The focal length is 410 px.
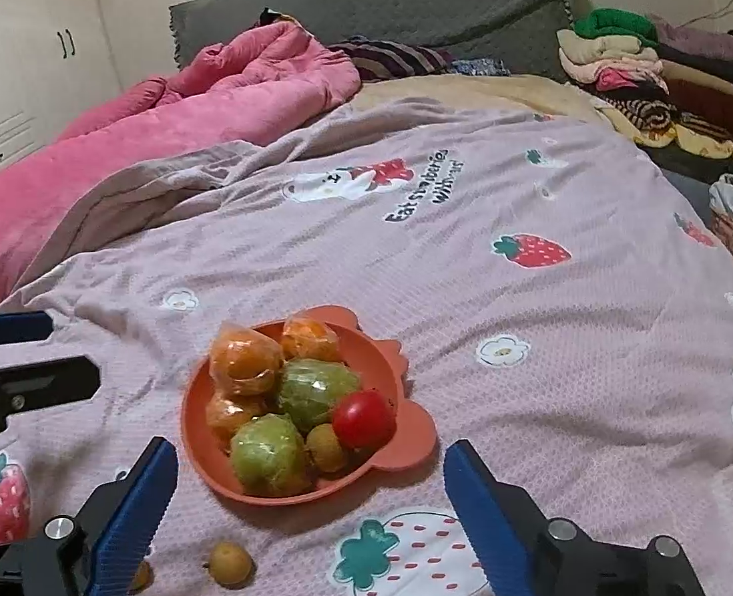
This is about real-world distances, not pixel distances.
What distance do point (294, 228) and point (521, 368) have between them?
272 millimetres

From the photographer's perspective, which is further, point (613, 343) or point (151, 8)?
point (151, 8)

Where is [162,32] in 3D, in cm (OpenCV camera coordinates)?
(-121.4, -176.3, 198.7)

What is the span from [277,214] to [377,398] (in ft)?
1.024

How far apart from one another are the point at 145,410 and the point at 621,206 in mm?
552

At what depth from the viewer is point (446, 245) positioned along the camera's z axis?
37.6 cm

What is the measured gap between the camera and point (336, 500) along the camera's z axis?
0.625 ft

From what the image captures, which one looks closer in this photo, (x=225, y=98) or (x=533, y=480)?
(x=533, y=480)

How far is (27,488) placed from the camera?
18.7cm

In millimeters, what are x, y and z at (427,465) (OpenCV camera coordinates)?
(34, 86, 201)

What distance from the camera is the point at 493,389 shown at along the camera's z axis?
0.235 m

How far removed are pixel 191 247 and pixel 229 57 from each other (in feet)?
4.049

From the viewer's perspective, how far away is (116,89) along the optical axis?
2.254m

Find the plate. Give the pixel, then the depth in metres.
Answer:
[388,453], 0.193 metres

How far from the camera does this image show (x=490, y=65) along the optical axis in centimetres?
156.7

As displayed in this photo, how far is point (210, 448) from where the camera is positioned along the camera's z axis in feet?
0.733

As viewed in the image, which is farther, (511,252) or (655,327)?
(511,252)

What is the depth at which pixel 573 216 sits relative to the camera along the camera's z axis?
419 mm
